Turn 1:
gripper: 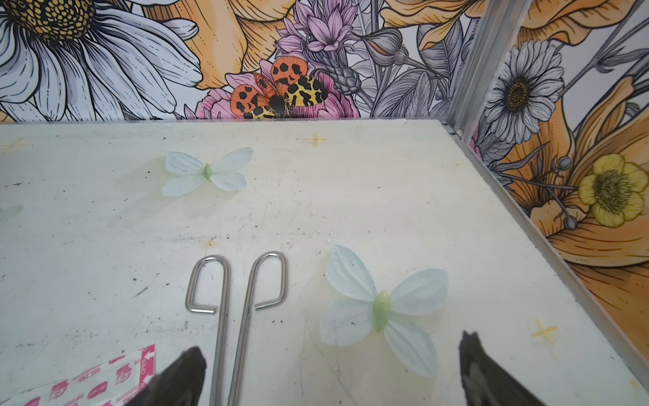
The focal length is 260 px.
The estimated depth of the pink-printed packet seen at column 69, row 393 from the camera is 16.1 centimetres.
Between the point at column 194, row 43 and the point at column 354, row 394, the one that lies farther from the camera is the point at column 194, row 43.
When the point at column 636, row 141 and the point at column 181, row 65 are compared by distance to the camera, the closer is the point at column 636, row 141.
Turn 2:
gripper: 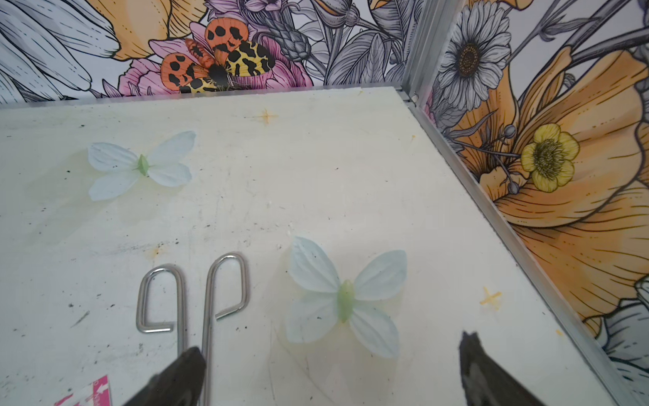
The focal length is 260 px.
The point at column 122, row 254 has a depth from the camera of 21.6 centimetres.
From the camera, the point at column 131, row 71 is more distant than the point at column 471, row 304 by 14.5 centimetres.
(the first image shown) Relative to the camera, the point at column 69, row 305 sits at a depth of 20.0 centimetres.
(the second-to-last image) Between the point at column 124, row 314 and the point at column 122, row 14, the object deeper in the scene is the point at column 122, row 14.
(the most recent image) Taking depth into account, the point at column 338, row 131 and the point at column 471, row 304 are 23.0 centimetres apart.
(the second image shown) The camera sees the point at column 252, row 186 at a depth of 26.8 centimetres.
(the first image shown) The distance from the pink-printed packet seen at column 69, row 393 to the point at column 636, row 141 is 47.3 centimetres.
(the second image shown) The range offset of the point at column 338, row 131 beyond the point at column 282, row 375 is 16.0 centimetres.
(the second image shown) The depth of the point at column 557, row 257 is 27.0 centimetres.
